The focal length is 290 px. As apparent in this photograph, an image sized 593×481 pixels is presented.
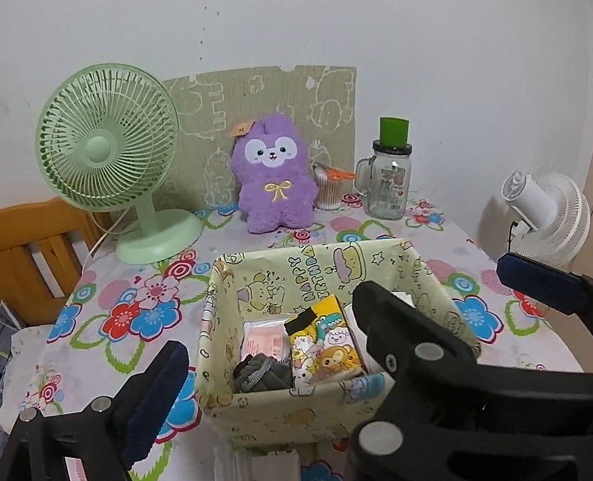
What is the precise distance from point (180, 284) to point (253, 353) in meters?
0.182

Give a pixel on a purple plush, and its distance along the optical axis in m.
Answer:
(275, 180), 0.479 m

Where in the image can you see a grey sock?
(261,372)

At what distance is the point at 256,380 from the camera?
20.7 cm

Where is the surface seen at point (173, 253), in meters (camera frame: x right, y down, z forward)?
(-0.205, 0.018, 0.457)

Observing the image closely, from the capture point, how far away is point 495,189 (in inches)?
28.41

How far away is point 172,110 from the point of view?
331 millimetres

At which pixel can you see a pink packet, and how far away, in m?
(266, 339), 0.287 m

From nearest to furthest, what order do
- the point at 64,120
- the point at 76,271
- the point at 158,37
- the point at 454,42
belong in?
the point at 64,120 → the point at 158,37 → the point at 454,42 → the point at 76,271

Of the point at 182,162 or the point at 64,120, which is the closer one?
the point at 64,120

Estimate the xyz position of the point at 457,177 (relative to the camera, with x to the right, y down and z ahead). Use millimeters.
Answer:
(428, -176, 682)

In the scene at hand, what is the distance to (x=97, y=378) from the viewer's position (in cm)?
24.8

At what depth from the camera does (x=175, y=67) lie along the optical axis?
1.480 ft

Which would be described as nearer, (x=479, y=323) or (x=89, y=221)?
(x=479, y=323)

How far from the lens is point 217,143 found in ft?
1.801

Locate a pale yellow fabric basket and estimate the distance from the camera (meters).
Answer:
[273,412], 0.145 meters

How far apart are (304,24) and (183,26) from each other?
22.8cm

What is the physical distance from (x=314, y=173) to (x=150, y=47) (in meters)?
0.422

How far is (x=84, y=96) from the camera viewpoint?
0.261 meters

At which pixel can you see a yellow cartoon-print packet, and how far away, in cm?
(325,346), 20.1 cm

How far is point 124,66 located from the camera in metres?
0.269

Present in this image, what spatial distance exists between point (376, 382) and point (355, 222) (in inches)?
15.40
